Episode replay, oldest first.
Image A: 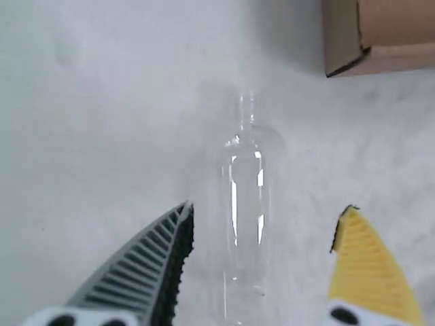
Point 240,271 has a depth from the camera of 18 cm.
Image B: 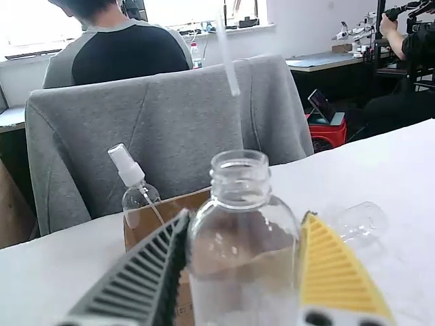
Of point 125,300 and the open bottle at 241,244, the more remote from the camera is the open bottle at 241,244.
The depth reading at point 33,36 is 183 cm.
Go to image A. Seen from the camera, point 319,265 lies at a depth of 18 cm.
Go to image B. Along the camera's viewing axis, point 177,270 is 10 cm out.
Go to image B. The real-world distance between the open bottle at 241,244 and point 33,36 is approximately 220 cm.
